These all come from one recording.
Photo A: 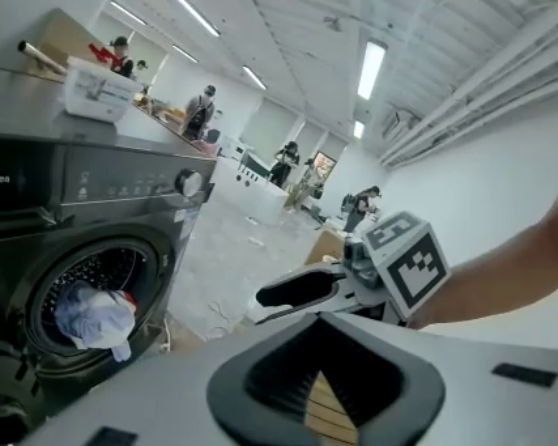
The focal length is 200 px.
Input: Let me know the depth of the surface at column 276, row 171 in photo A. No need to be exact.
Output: Estimated at 4.1 m.
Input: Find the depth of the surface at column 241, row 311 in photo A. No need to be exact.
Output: Roughly 1.6 m.
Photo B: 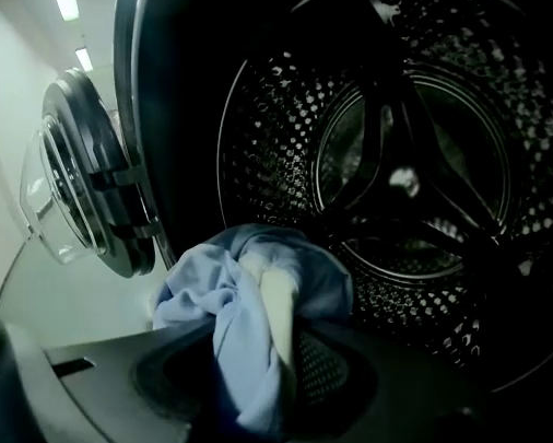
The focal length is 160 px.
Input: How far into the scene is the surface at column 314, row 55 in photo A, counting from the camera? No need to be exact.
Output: Roughly 2.5 m.
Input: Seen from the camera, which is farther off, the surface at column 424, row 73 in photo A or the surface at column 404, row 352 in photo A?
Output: The surface at column 424, row 73 in photo A, it's more distant.
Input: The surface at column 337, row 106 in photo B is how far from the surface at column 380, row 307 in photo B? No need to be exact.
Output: Roughly 0.5 m.
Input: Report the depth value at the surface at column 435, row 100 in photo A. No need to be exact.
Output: Maybe 1.7 m.
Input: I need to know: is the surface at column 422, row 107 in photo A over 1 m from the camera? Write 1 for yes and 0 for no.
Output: 1
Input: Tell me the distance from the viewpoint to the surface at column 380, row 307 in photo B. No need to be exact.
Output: The depth is 0.3 m.
